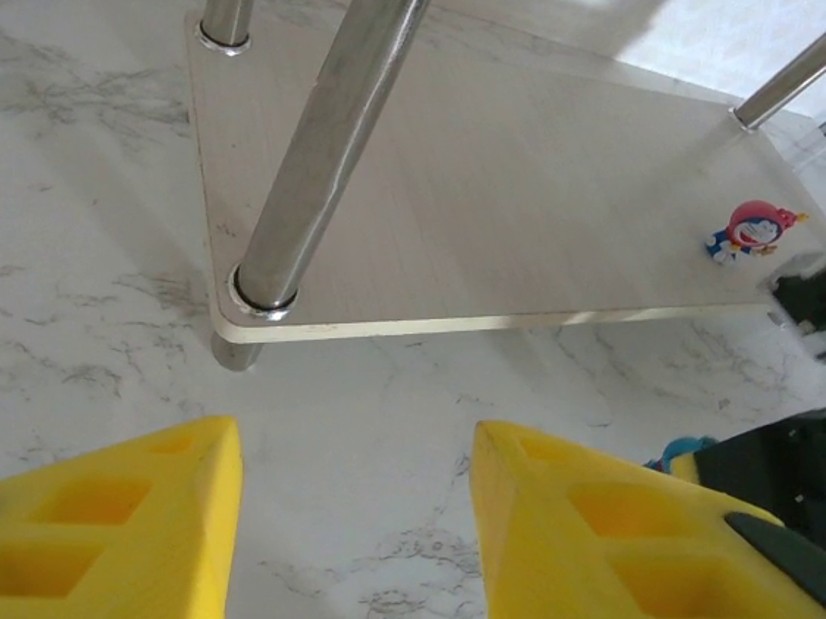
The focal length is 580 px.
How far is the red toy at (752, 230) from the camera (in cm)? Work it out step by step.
Actual size: about 4.6 cm
Opposite edges: (722, 263), (776, 206)
Size in pixels = sqrt((776 - 722)^2 + (263 - 206)^2) = 79 px
Distance = focal length * actual size / size in pixels = 580 * 4.6 / 79 = 33.8 cm
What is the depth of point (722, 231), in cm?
36.9
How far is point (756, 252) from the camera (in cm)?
36.8
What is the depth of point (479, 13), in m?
0.563
